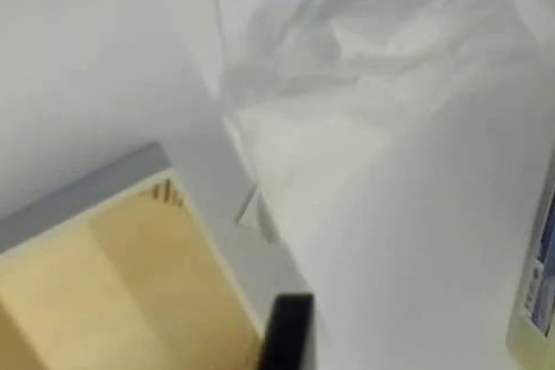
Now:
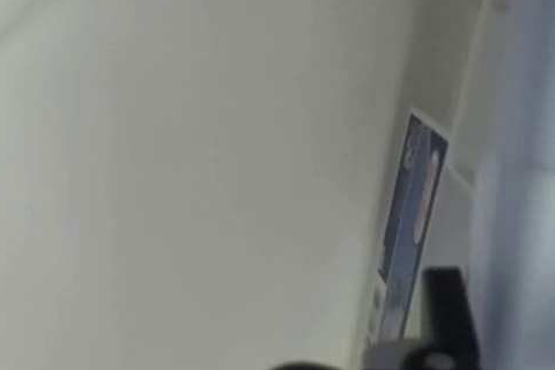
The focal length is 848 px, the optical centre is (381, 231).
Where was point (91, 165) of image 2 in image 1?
[430, 203]
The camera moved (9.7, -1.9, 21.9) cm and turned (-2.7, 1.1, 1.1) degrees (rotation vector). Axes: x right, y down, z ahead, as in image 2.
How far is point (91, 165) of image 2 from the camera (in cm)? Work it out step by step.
Match in image 1: (430, 203)
Lens distortion: small
With the camera's turn undone = (430, 203) rotated by (2.7, -1.1, -1.1) degrees = (413, 162)
Disparity in x = 413 - 91 = 322 px
Pixels from centre = 413 - 381 = 32 px
Depth = (focal length × move right - pixels from centre × move ahead) / disparity = (848 × 9.7 - 32 × 21.9) / 322 = (8225.6 - 700.8) / 322 = 7524.8 / 322 = 23.4 cm
